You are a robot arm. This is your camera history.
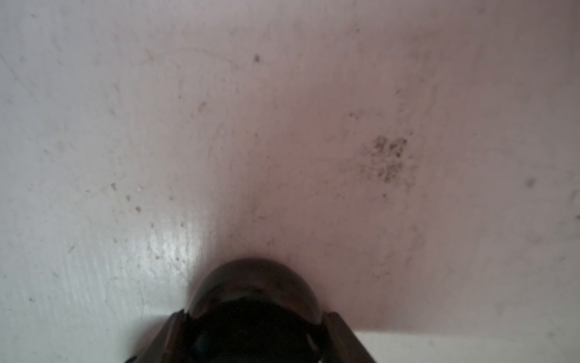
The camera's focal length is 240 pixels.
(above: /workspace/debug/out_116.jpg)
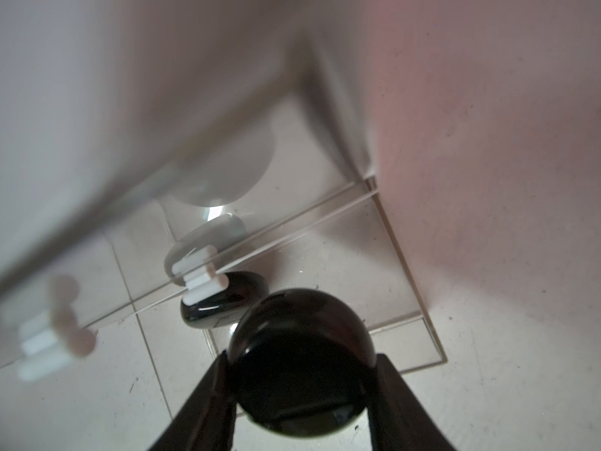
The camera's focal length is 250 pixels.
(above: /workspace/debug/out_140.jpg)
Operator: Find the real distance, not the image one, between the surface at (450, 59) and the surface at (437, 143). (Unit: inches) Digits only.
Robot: 1.6
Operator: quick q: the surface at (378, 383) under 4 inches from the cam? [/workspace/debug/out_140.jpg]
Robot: Yes
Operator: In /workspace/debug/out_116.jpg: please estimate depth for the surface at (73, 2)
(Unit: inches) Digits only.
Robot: 2.5
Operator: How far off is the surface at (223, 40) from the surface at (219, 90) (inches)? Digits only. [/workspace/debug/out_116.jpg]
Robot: 0.5
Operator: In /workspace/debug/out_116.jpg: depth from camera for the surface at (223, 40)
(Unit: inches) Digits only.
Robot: 2.8
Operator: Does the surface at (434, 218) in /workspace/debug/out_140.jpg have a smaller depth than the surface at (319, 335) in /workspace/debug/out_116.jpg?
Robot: No
